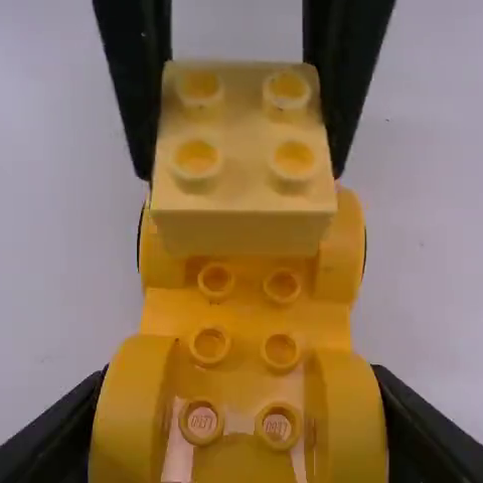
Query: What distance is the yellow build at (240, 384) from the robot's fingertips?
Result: 0.3 inches
